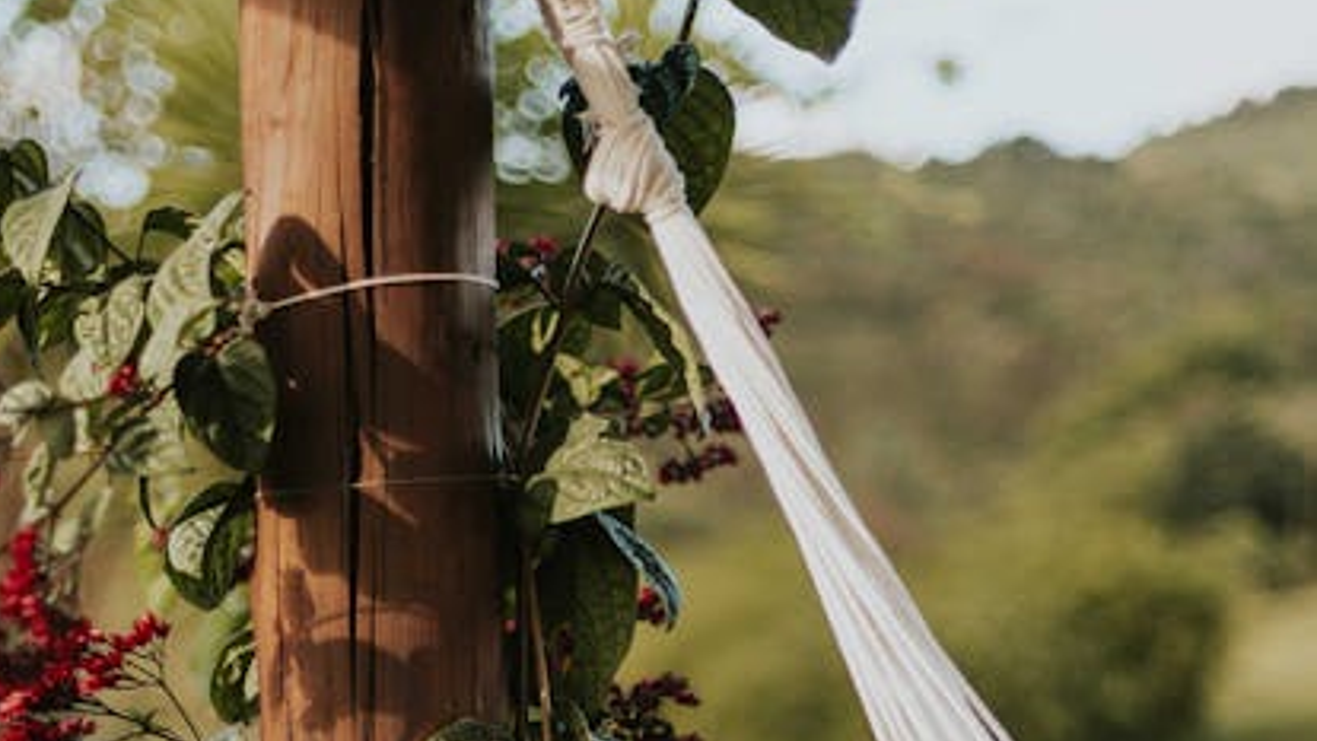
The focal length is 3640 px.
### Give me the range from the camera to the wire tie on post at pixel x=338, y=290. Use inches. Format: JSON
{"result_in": 89.2}

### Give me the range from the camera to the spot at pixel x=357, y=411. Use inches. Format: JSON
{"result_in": 89.6}

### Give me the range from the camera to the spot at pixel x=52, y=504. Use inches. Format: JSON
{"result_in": 84.0}

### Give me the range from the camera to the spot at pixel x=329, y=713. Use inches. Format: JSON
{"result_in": 90.2}

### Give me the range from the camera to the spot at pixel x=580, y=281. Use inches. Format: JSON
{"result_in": 95.7}

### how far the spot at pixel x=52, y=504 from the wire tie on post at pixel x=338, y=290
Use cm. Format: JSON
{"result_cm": 25.3}

